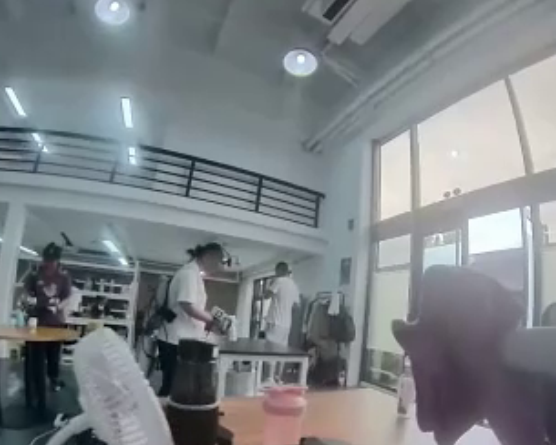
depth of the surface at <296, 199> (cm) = 559.7
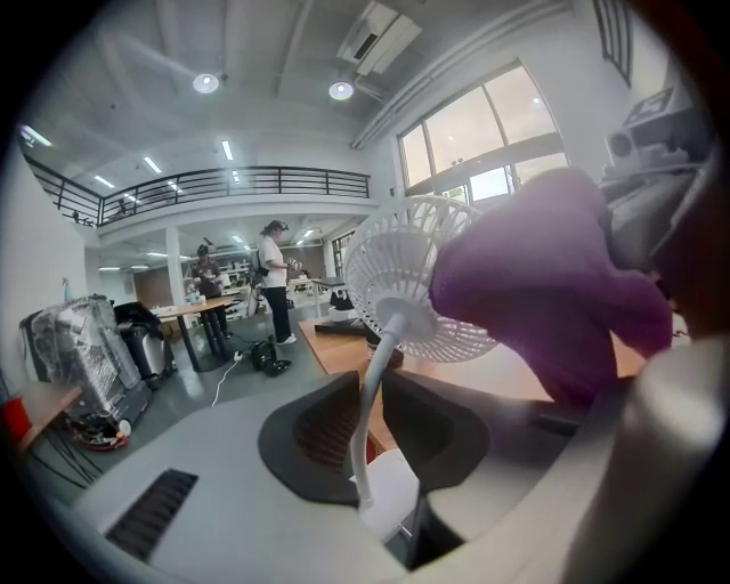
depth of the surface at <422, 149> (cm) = 345.1
